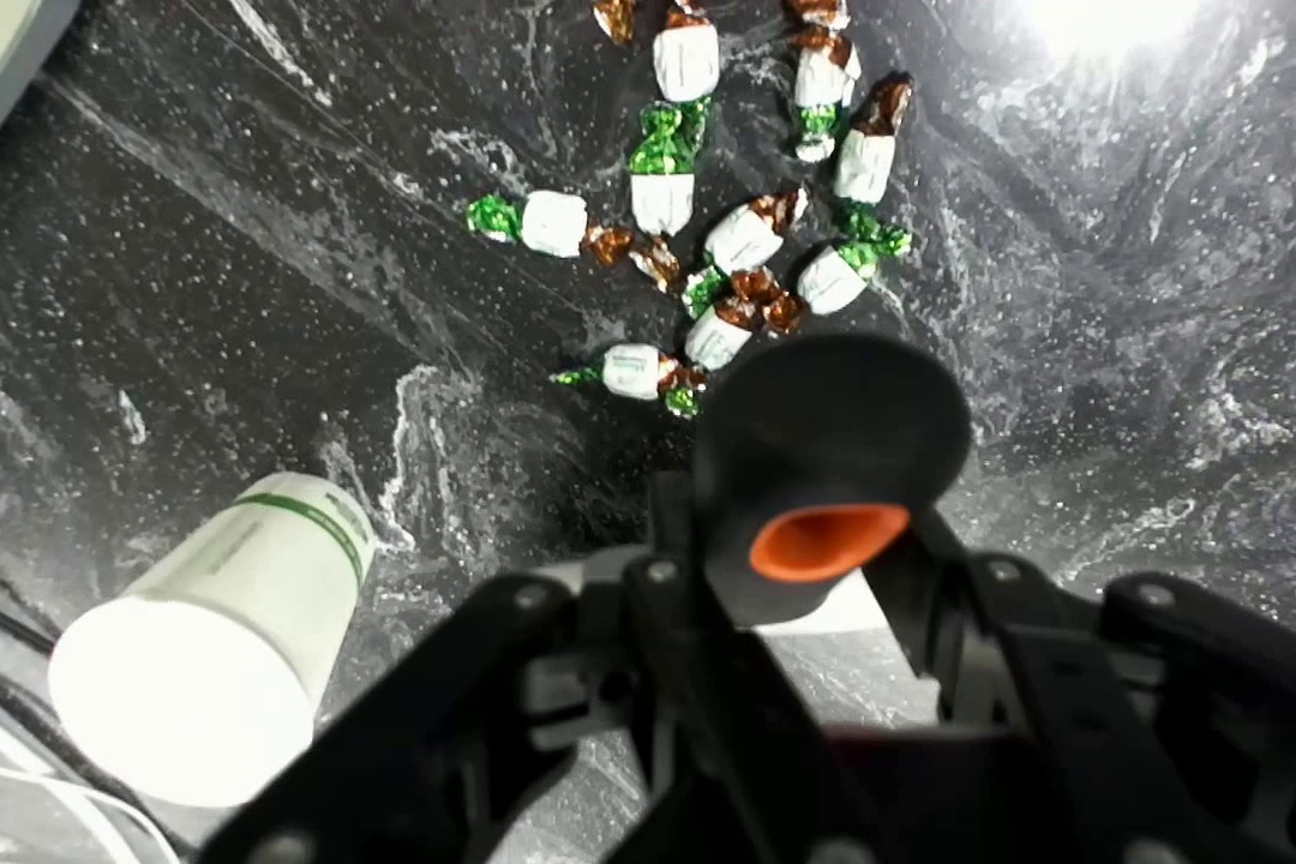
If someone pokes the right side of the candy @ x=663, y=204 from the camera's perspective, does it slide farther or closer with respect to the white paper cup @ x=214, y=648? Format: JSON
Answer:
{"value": "closer"}
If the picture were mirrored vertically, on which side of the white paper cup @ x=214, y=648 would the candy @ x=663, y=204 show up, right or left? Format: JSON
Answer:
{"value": "right"}
